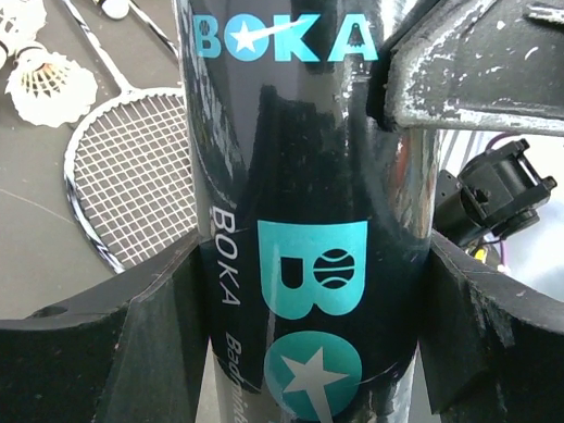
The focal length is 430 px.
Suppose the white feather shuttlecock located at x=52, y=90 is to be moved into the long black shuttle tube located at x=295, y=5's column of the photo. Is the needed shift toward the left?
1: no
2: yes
1: no
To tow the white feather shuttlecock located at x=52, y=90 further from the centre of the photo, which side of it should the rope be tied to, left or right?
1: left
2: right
1: left
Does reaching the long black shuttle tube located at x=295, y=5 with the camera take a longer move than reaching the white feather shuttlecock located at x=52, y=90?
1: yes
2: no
2: no
